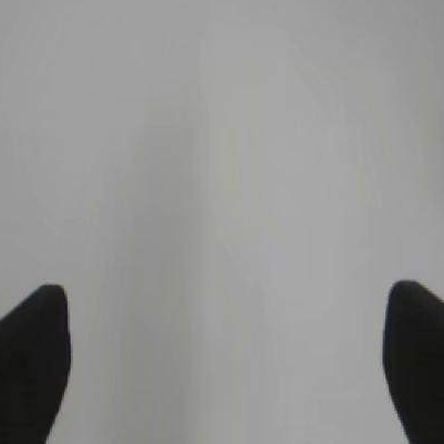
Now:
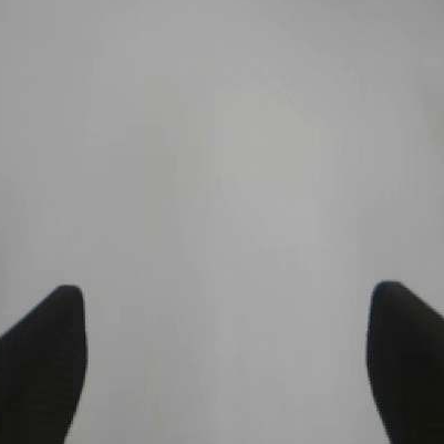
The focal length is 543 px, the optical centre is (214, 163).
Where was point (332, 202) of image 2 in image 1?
[330, 262]
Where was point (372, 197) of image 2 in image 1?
[369, 259]
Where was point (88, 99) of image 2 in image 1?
[94, 124]
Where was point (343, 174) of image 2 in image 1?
[344, 230]
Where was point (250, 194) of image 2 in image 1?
[253, 250]
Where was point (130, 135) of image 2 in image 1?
[137, 173]
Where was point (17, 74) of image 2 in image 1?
[21, 89]
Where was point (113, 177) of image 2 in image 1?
[122, 225]
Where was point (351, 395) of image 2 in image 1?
out of view
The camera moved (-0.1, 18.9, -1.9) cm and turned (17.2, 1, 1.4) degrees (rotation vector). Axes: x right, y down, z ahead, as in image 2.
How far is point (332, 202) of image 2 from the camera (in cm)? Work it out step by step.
Same point in image 1: (330, 262)
Lens distortion: small
With the camera's turn undone = (330, 262) rotated by (-17.2, -1, -1.4) degrees = (337, 442)
Parallax in y = 442 − 202 = 240 px
Pixels from centre = 442 − 163 = 279 px
Depth = (focal length × move down − pixels from centre × move ahead) / parallax = (543 × 18.9 − 279 × (-1.9)) / 240 = (10262.7 − (-530.1)) / 240 = 10792.8 / 240 = 45.0 cm
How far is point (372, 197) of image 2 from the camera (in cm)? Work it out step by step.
Same point in image 1: (369, 259)
Lens distortion: small
With the camera's turn undone = (369, 259) rotated by (-17.2, -1, -1.4) degrees = (379, 437)
Parallax in y = 437 − 197 = 240 px
Pixels from centre = 437 − 163 = 274 px
Depth = (focal length × move down − pixels from centre × move ahead) / parallax = (543 × 18.9 − 274 × (-1.9)) / 240 = (10262.7 − (-520.6)) / 240 = 10783.3 / 240 = 44.9 cm
